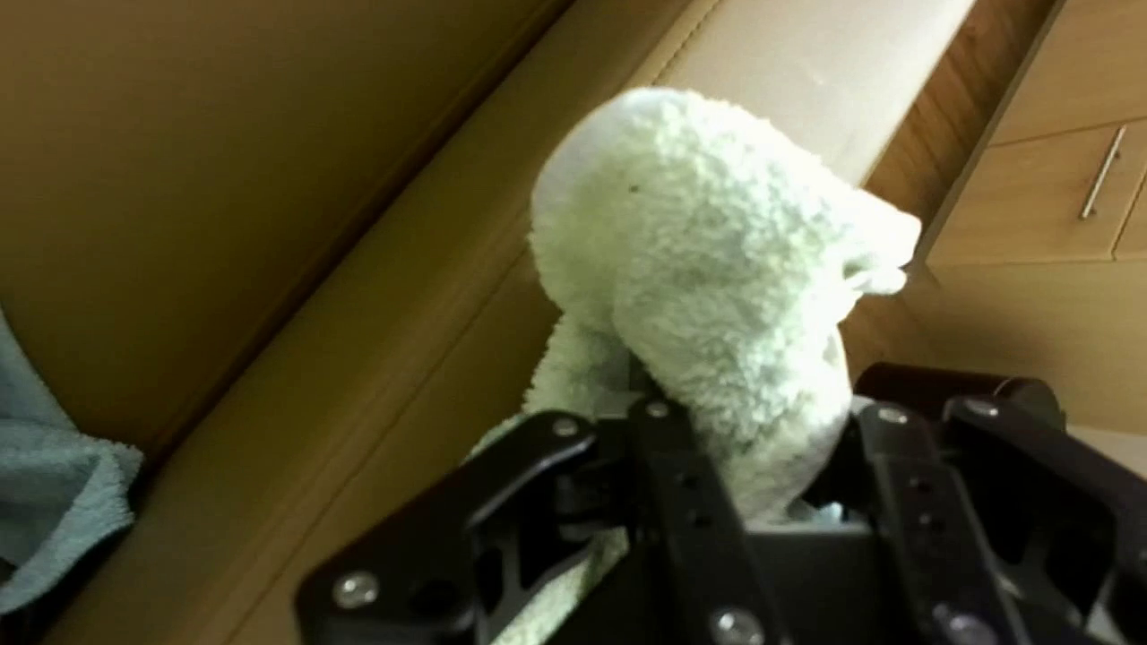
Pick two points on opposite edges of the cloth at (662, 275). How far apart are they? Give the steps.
Physical size ~ 7.4 cm
Opposite edges: (532, 209), (846, 369)
Apparent size = sqrt((846 - 532)**2 + (369 - 209)**2) = 352 px
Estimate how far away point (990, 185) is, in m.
1.264
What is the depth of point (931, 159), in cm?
133.9
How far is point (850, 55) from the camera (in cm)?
22.7
